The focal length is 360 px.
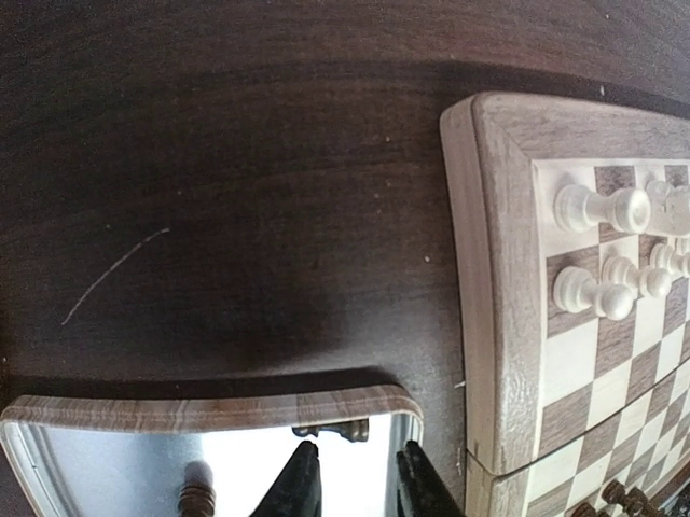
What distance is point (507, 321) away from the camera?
0.364 feet

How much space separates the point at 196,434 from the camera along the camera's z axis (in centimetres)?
11.6

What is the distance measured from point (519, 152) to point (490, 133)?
0.041 ft

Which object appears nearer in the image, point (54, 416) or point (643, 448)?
point (54, 416)

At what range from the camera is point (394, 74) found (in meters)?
0.114

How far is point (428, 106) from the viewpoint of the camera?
11.9 cm

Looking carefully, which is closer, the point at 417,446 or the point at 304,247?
the point at 417,446

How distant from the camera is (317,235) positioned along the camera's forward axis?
0.384ft

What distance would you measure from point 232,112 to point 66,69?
67 mm

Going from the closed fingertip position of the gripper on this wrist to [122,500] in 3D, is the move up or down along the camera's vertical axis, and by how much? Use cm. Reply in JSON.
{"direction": "down", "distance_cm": 4.6}

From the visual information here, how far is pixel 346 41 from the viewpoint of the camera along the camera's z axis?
0.356ft

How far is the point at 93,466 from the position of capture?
0.350ft

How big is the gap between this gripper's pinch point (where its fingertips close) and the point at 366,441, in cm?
2.9

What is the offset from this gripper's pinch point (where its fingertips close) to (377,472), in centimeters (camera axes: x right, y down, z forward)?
(0.9, 3.4, 4.4)

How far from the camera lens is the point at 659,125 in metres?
0.122

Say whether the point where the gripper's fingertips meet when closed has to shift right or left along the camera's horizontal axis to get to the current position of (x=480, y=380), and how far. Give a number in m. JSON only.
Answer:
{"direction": "right", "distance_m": 0.046}

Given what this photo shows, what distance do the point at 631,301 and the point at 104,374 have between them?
17.8 cm

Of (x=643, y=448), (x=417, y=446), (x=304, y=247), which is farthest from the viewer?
(x=643, y=448)

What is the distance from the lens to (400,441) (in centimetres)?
13.5

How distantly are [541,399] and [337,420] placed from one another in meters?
0.078

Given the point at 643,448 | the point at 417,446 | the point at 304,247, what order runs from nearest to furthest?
the point at 417,446
the point at 304,247
the point at 643,448

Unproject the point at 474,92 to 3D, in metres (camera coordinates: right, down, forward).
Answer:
(0.046, -0.067, 0.123)

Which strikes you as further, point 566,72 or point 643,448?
point 643,448

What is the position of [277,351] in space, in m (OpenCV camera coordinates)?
(-0.026, 0.028, 0.120)

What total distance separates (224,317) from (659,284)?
15.1 cm

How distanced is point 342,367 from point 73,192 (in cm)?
11.2

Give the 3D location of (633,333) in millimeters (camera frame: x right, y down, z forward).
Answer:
(129, 30, 133)
